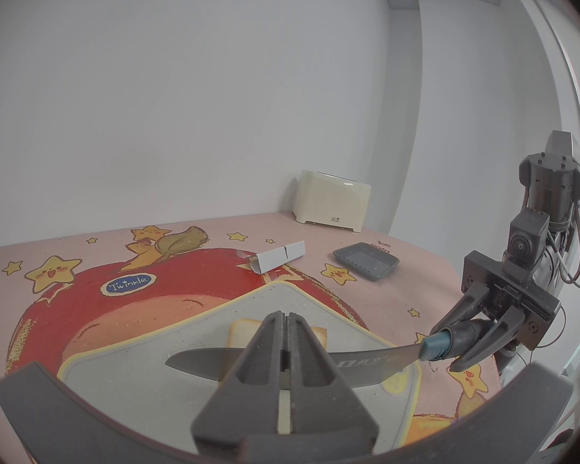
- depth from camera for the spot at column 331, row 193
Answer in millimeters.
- The spot at column 331, row 193 sits about 490 mm away.
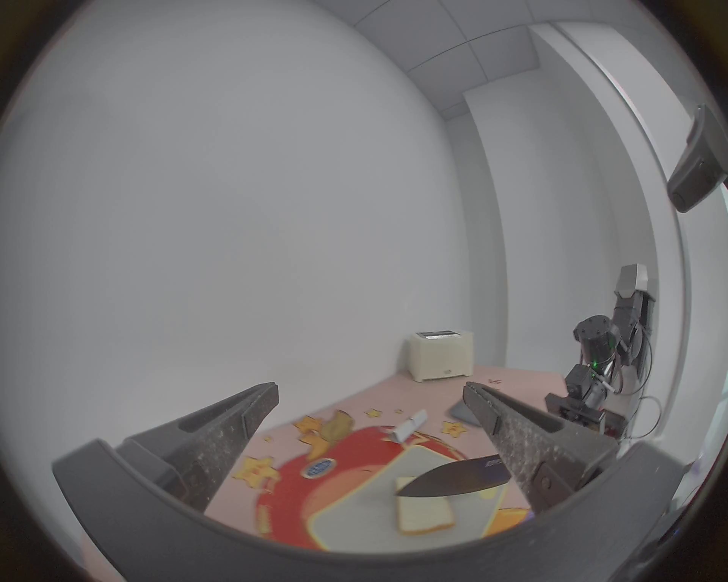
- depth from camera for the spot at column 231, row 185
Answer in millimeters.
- The spot at column 231, row 185 sits about 286 mm away.
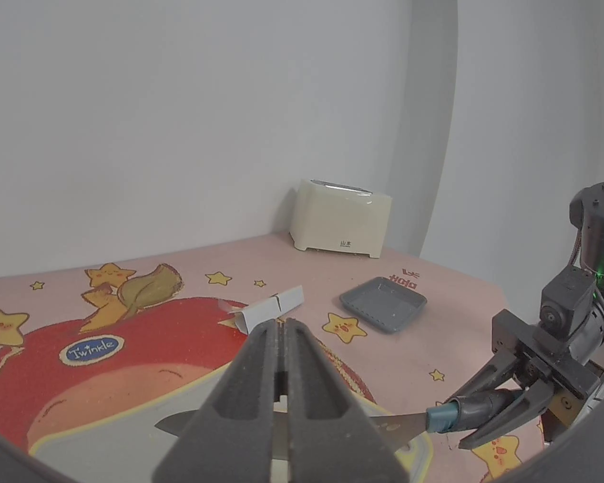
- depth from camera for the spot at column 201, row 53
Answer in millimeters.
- The spot at column 201, row 53 sits about 295 mm away.
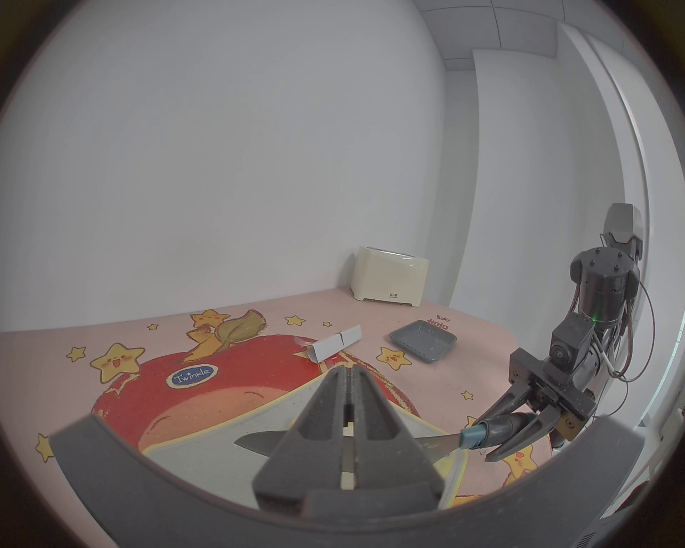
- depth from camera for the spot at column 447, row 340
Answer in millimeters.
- The spot at column 447, row 340 sits about 348 mm away.
